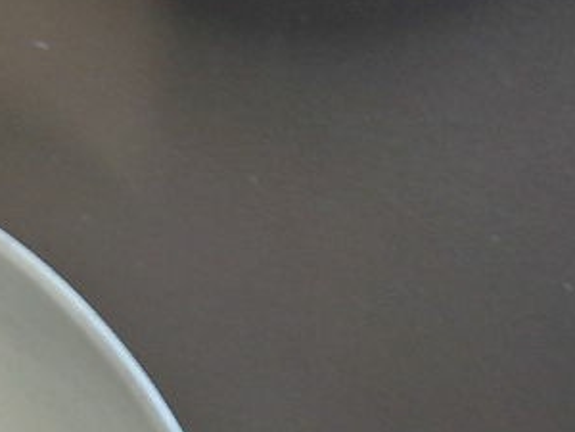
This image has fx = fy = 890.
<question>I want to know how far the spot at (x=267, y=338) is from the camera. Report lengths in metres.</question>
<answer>I'd estimate 0.176 metres.</answer>
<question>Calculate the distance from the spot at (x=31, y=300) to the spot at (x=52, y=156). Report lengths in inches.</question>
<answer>Estimated: 1.2 inches.</answer>
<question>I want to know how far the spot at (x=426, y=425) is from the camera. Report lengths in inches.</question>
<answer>6.9 inches.</answer>
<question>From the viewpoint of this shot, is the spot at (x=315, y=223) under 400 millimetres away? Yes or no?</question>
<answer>yes</answer>
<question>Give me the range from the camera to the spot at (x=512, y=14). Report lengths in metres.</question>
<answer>0.171 metres.</answer>
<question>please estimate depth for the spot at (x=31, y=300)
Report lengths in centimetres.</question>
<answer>17.2 centimetres, roughly.</answer>
